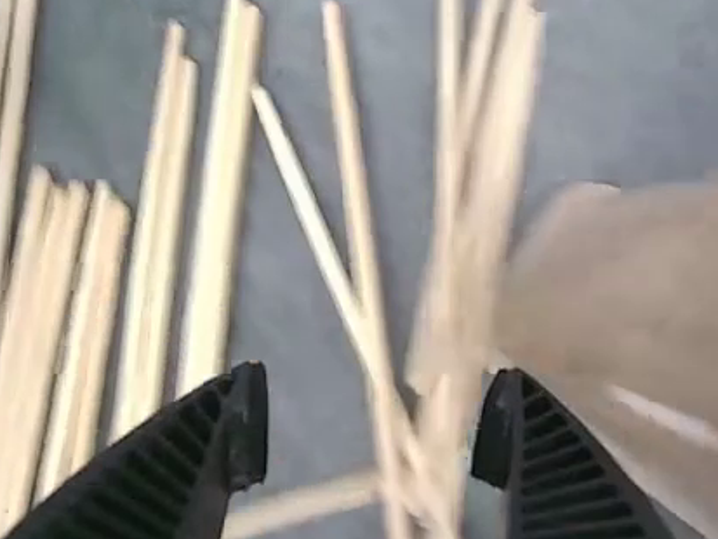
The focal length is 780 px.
Query: From where this photo was taken, how far away is pixel [72, 301], in metres? A rough figure will do.
Result: 0.24 m
Query: Does pixel [506, 388] appear deeper in the image than pixel [444, 376]? (Y/N)
Result: N
Query: Pixel [110, 122] is how far from the camera, in metres? A rough figure will do.
Result: 0.23 m
Query: In this picture, how far from the camera is pixel [11, 124], in metres? A rough figure will do.
Result: 0.23 m
Query: Please report the distance between the lens and pixel [628, 18]. Report lengths in metres. A rough figure will do.
Result: 0.24 m
Query: What's the distance to pixel [124, 470] from the camera position, in metres? A rough figure will do.
Result: 0.10 m
Query: how far apart pixel [11, 124] and pixel [124, 470]
Report lengths in metres. A rough figure will do.
Result: 0.16 m
